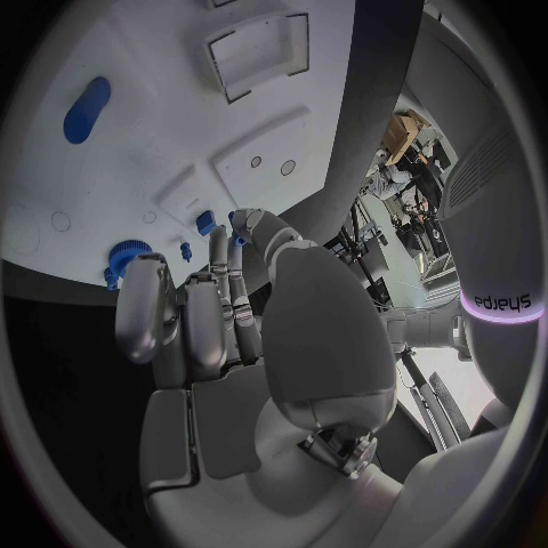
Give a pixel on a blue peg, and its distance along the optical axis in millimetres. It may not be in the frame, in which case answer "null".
(206, 220), 169 millimeters
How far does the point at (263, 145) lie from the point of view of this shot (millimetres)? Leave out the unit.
137
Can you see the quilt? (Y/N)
N
